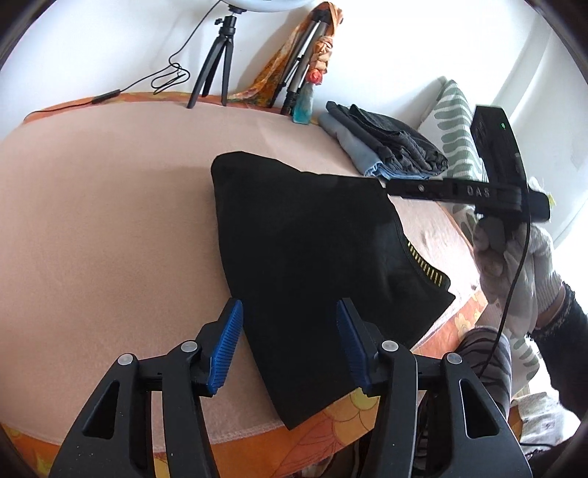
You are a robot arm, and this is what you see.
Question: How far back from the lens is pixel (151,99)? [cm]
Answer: 33.5 centimeters

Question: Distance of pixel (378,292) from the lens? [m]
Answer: 0.204 meters

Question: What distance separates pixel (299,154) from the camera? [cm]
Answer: 37.4 centimeters

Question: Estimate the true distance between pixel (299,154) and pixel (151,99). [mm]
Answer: 341 millimeters

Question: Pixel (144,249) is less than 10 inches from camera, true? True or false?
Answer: true

